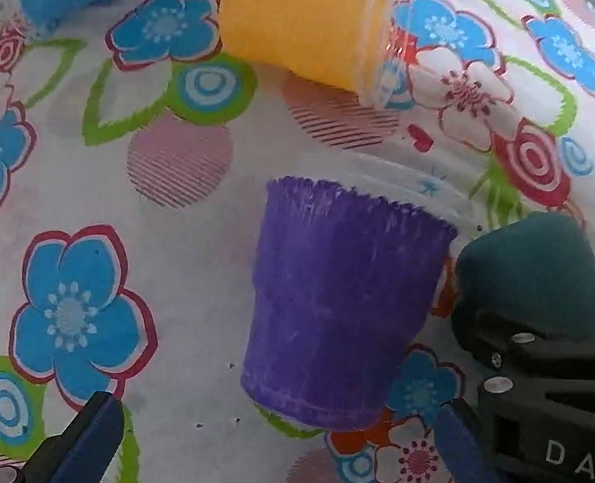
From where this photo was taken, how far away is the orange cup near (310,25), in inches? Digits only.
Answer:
5.7
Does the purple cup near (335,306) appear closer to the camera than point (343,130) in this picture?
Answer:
Yes.
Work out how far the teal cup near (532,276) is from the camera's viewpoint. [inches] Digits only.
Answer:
4.9
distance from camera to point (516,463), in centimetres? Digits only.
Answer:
6.6
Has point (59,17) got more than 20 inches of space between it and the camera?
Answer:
No.
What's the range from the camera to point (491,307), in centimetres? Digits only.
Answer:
13.0
